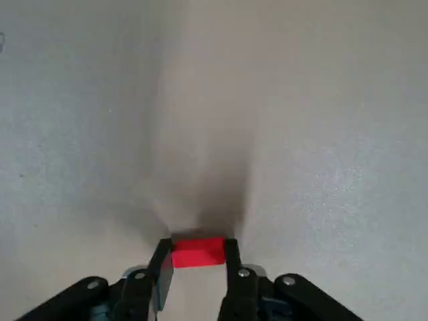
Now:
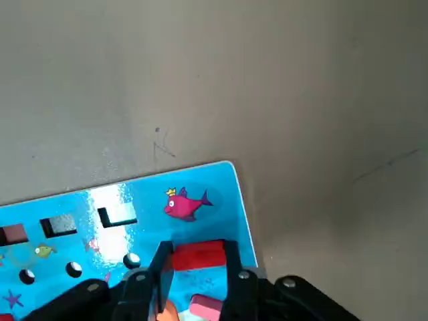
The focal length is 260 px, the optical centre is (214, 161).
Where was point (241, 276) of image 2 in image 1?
on the gripper
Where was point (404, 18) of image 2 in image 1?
out of view
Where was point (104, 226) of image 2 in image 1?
out of view
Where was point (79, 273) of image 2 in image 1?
out of view
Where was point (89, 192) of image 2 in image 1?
out of view
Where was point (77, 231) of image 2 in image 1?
out of view
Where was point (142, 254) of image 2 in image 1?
out of view
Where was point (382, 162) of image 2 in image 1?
out of view
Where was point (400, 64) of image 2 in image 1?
out of view
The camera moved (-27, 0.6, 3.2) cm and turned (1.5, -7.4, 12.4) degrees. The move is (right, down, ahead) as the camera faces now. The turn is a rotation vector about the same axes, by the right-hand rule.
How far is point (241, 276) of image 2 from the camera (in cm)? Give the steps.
In image 1: it moves with the camera, so can't triangulate
Depth by eye ~ 10.7 cm
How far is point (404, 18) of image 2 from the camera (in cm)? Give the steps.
In image 1: out of view, so can't triangulate
Depth by eye ~ 12.9 cm
